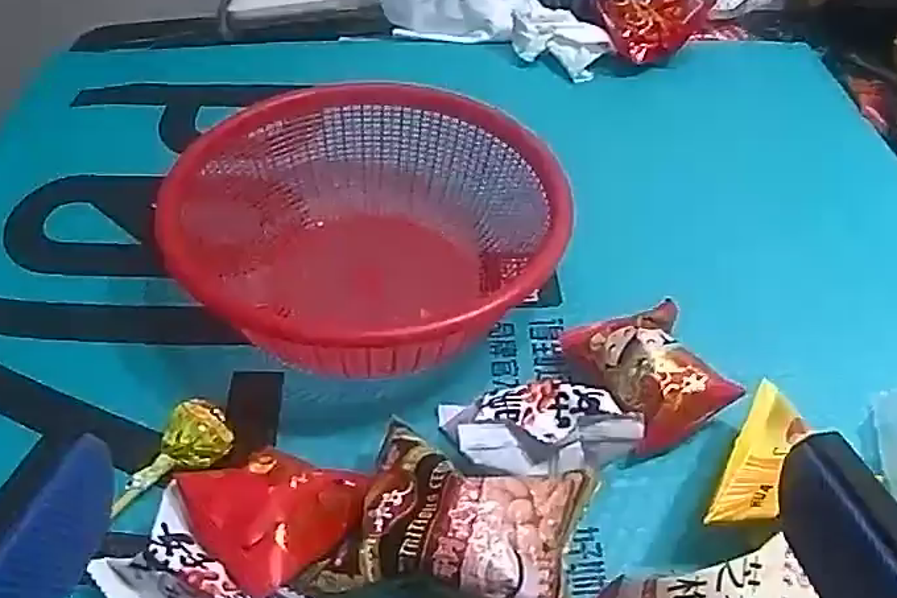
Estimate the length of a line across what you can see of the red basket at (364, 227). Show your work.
Physical span ≈ 17.2 cm
Edges: (154, 230), (570, 230)
Apparent span = 570 - 154 = 416 px
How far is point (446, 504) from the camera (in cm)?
23.8
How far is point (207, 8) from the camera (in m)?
0.637
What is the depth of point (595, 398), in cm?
29.5
